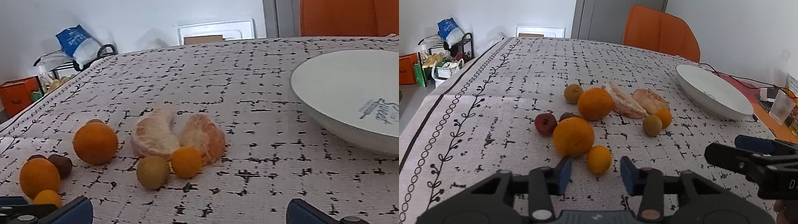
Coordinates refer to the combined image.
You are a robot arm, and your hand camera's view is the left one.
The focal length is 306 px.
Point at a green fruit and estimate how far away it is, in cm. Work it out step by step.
Pixel: (153, 171)
Opposite edges: (153, 155), (153, 190)
Size in the image = 190 - 155 = 35 px
Physical size: about 2.7 cm
Depth = focal length * physical size / size in the image = 306 * 2.7 / 35 = 23.6 cm
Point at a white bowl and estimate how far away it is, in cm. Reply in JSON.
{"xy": [382, 87], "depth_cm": 29.5}
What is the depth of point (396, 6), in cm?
64.8
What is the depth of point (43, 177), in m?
0.237
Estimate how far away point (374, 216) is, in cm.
16.9
